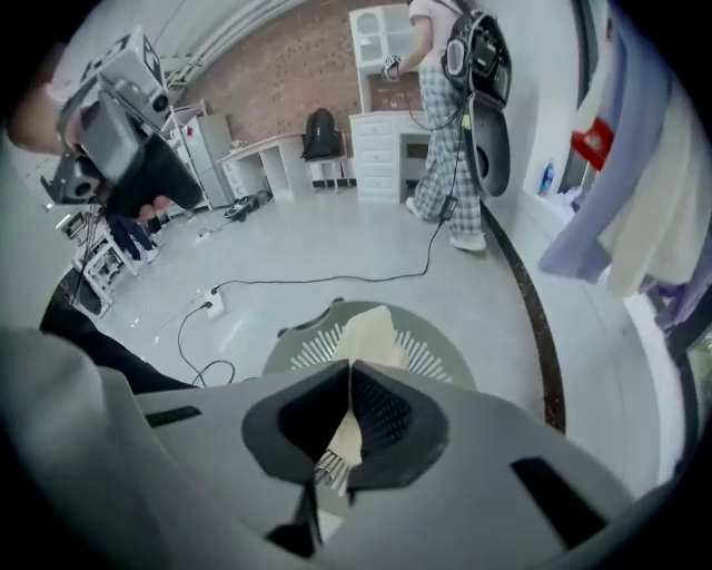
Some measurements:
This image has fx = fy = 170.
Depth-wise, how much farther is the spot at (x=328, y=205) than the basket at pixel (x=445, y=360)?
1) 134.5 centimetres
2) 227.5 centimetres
1)

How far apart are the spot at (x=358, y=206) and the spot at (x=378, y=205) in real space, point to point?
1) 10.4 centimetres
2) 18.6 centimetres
2)

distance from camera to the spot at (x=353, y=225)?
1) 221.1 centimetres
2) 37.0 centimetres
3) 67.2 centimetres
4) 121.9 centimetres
4)

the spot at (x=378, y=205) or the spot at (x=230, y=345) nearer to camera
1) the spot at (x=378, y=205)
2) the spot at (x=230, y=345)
2)

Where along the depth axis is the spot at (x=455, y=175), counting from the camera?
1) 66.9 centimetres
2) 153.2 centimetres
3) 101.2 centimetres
1)

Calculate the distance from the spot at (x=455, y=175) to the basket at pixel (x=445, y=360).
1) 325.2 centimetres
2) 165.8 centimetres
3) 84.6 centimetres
3)

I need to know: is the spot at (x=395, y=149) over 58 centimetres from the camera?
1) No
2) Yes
2)

